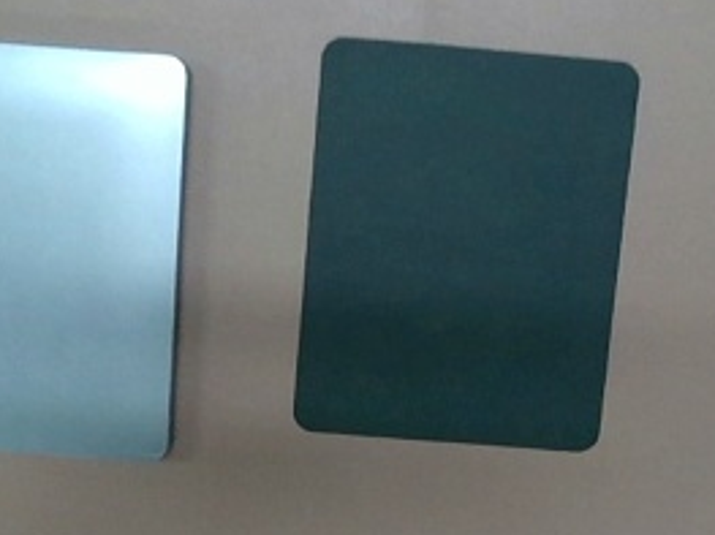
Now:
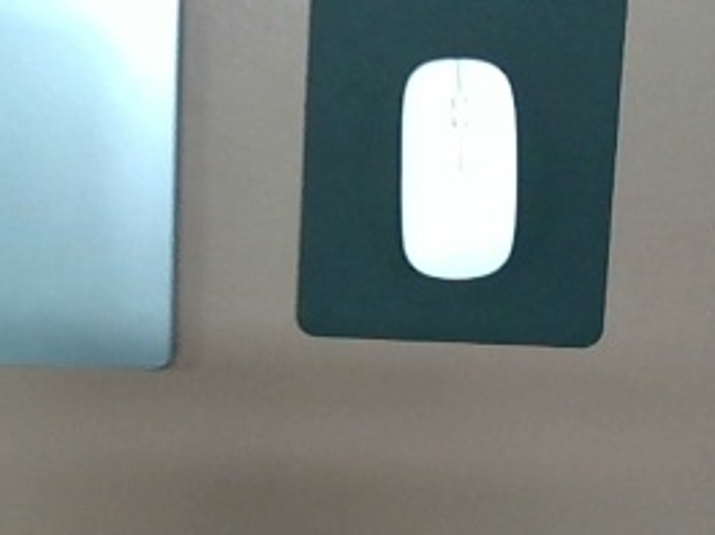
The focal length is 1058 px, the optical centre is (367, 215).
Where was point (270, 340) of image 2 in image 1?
[267, 434]
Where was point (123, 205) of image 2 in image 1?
[125, 298]
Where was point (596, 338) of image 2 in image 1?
[592, 443]
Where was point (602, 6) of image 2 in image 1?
[610, 115]
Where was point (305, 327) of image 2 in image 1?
[302, 422]
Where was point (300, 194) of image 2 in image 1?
[302, 291]
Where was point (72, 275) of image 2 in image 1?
[71, 366]
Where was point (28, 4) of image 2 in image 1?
[35, 97]
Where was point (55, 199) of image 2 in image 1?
[57, 291]
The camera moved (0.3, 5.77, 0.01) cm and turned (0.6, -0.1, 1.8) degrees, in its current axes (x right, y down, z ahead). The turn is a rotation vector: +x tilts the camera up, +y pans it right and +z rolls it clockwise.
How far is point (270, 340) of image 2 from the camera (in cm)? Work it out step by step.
Match in image 1: (267, 434)
Lens distortion: small
Corrected for the turn = (267, 434) rotated by (-0.6, 0.1, -1.8) degrees = (276, 449)
Parallax in y = 449 - 340 = 109 px
Pixels from centre = 449 - 215 = 234 px
Depth = (focal length * move down - pixels from centre * move ahead) / parallax = (1058 * 5.77 - 234 * 0.01) / 109 = (6104.66 - 2.34) / 109 = 6102.32 / 109 = 56.0 cm
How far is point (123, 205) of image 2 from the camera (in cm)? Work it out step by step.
Match in image 1: (125, 298)
Lens distortion: small
Corrected for the turn = (125, 298) rotated by (-0.6, 0.1, -1.8) degrees = (130, 317)
Parallax in y = 317 - 205 = 112 px
Pixels from centre = 317 - 215 = 102 px
Depth = (focal length * move down - pixels from centre * move ahead) / parallax = (1058 * 5.77 - 102 * 0.01) / 112 = (6104.66 - 1.02) / 112 = 6103.64 / 112 = 54.5 cm
